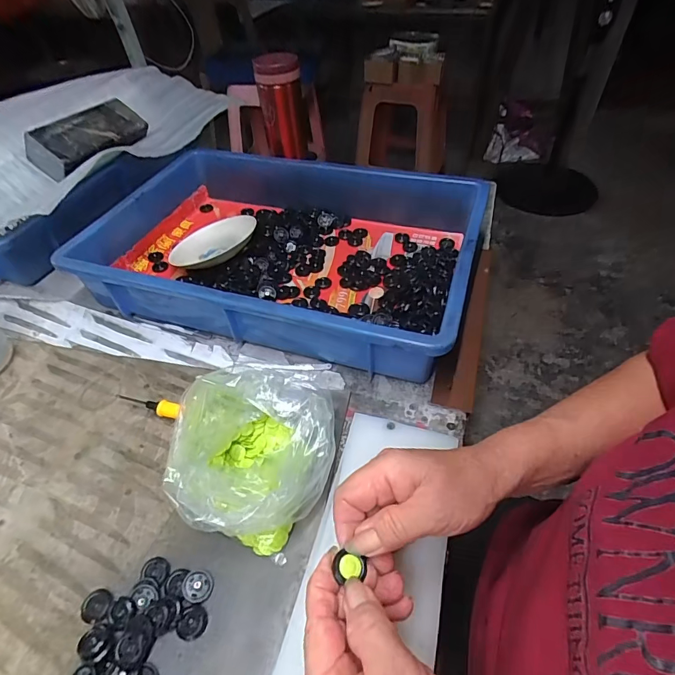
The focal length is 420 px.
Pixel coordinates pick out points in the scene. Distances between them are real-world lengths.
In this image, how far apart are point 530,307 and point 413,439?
1102 millimetres

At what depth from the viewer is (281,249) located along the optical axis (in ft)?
1.785

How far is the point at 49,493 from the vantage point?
351 mm

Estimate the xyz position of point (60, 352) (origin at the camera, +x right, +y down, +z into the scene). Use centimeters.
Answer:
(-29.7, 1.6, 45.3)

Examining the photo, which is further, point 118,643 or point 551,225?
point 551,225

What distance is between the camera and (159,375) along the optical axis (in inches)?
16.96

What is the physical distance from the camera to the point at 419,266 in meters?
0.511

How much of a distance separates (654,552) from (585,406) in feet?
0.424

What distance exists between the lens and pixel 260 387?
366 mm

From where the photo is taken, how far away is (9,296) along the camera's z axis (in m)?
0.505

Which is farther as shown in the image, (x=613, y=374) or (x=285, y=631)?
(x=613, y=374)

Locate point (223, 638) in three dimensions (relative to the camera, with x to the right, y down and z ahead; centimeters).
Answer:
(-7.5, 19.9, 28.0)

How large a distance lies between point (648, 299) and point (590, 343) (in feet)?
0.894

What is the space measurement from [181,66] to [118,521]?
1.779 m

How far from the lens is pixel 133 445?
0.380 m

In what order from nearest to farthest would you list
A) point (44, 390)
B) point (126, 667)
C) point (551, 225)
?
point (126, 667) < point (44, 390) < point (551, 225)

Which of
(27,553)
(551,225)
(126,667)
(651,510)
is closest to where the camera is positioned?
(651,510)

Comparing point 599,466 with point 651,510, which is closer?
point 651,510

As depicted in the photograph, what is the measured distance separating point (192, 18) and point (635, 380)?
1810 millimetres

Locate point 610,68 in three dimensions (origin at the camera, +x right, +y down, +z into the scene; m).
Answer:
(1.024, -1.008, 1.584)

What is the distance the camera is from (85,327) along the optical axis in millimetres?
476

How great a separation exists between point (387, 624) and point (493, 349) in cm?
111.7

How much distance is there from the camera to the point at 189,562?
0.312 metres
